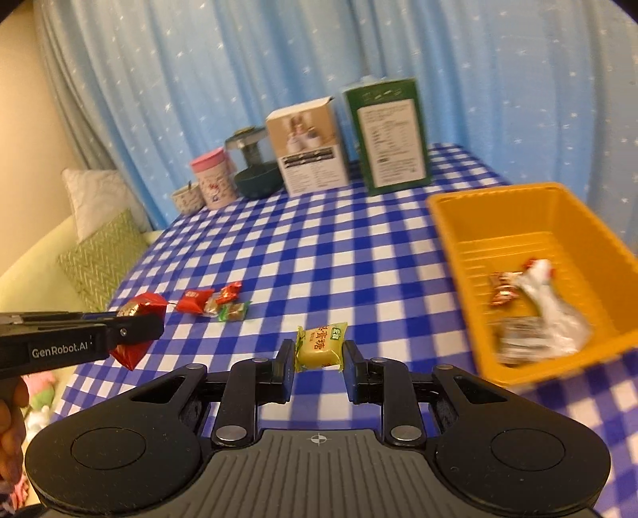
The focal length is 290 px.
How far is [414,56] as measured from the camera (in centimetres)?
54.6

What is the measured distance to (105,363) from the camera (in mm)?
370

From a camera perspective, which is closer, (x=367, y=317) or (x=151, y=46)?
(x=367, y=317)

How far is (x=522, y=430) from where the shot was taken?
49mm

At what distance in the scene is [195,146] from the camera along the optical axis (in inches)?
39.16

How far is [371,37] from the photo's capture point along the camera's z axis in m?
0.586

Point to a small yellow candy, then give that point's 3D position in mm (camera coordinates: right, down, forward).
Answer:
(320, 347), at (2, 33, 134)

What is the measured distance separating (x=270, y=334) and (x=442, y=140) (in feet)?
2.290

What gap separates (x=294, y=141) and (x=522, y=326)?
0.519m

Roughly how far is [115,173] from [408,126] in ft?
4.628

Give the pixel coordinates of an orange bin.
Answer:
(459, 231)

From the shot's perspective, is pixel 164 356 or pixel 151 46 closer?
pixel 164 356

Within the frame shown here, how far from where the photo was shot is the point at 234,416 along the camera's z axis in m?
0.063

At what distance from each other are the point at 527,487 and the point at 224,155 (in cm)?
77.8

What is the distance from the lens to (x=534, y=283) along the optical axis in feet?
0.816

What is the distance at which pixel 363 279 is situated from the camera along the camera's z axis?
14.47 inches

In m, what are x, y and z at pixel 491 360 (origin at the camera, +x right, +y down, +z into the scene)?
(0.118, 0.057, 0.173)

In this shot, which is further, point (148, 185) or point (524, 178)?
point (148, 185)

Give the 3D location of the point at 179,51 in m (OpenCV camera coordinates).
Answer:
(-0.464, -0.758, 0.723)
